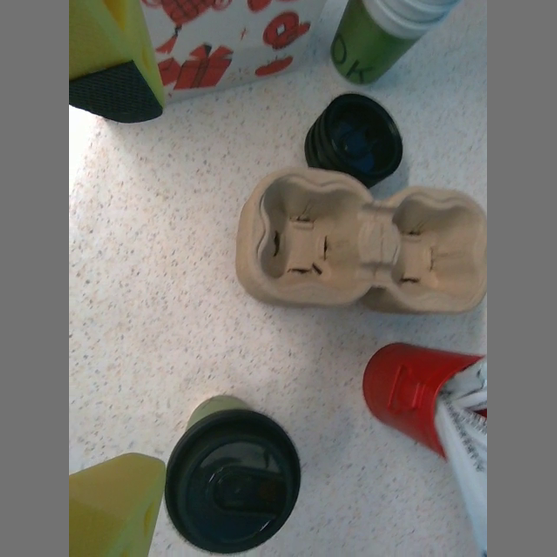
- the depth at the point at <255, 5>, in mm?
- 256 mm
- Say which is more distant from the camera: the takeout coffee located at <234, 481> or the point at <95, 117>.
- The point at <95, 117>
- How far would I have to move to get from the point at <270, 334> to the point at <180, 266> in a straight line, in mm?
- 112 mm
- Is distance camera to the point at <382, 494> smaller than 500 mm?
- Yes
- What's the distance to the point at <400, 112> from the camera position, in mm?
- 402 mm
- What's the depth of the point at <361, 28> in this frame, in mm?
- 309 mm
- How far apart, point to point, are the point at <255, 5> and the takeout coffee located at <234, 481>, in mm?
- 336 mm
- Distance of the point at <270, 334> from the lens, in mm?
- 344 mm
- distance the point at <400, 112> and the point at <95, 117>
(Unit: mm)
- 333 mm
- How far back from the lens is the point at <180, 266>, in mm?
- 329 mm
